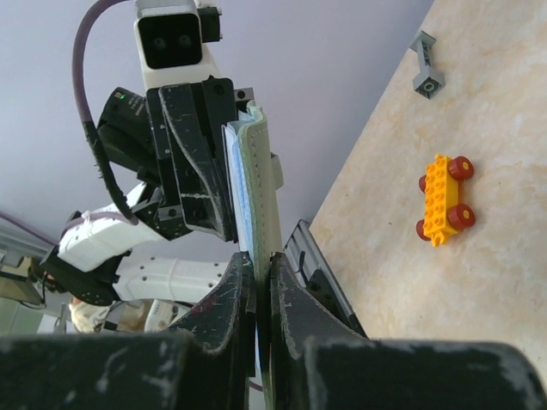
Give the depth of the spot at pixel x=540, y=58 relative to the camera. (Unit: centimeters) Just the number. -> 40.2
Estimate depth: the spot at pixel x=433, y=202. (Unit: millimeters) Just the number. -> 428
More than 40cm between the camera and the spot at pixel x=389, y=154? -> yes
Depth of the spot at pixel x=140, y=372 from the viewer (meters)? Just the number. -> 0.031
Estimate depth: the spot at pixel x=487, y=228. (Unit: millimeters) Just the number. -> 379
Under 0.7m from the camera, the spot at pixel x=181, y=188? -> yes
